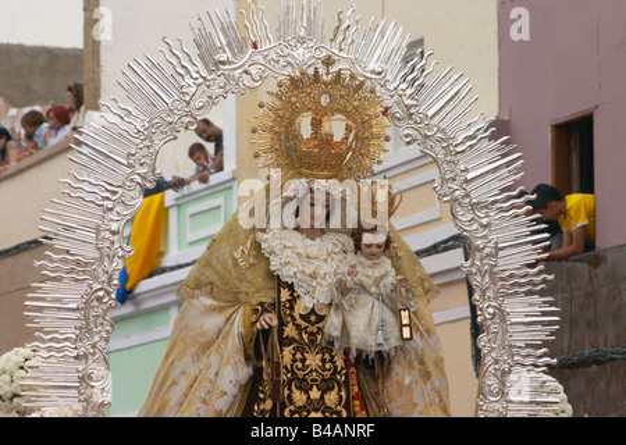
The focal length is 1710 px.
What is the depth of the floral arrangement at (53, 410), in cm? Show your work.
Endpoints: (30, 413), (79, 413)
True span ≈ 20.7 cm
Span in the image = 79 - 30 = 49 px
Distance = focal length * true span / span in the image = 1710 * 20.7 / 49 = 722.4 cm
